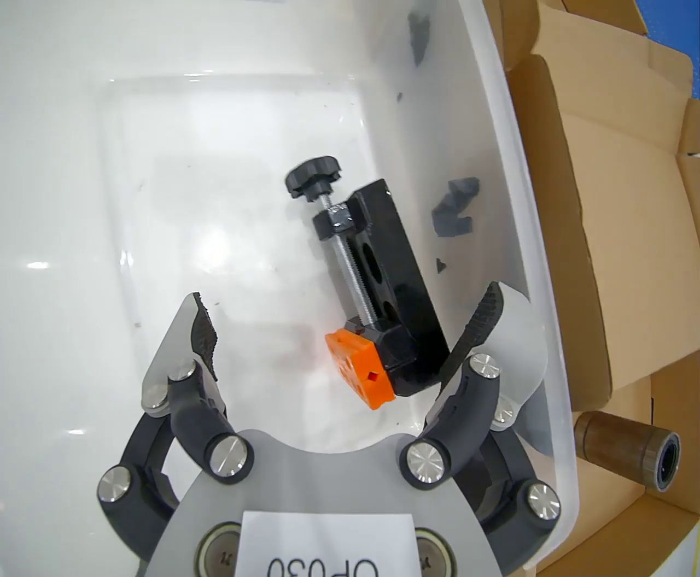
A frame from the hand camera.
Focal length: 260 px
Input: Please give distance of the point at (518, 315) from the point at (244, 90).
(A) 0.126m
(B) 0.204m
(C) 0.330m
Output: B
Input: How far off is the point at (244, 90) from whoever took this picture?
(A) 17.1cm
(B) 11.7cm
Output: A
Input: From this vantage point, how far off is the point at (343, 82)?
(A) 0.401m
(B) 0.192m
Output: B
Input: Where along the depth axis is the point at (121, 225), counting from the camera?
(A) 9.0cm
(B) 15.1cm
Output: B
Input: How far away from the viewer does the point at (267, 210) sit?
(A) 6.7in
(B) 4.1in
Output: A
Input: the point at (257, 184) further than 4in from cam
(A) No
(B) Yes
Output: B
